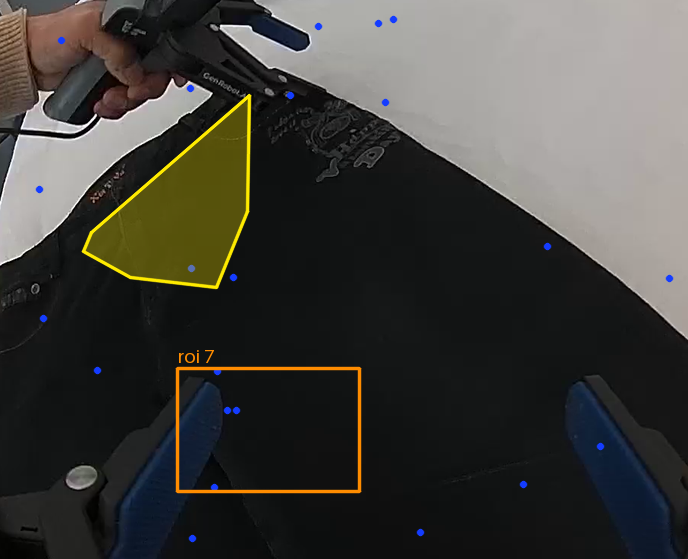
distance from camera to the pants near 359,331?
22.6 cm.
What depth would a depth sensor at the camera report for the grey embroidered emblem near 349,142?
30.7 cm.
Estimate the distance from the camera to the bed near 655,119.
24.0 cm.
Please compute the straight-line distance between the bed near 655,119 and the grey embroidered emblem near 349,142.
21.1 cm.
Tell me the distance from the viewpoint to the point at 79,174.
50.8 cm.
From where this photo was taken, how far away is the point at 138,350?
27.6 cm.
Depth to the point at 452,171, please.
26.1 cm.
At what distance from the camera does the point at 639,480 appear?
6.9 cm.
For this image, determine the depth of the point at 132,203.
36.9 cm.
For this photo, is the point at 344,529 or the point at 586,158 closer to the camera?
The point at 344,529.
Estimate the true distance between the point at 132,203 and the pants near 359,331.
25.6 cm.
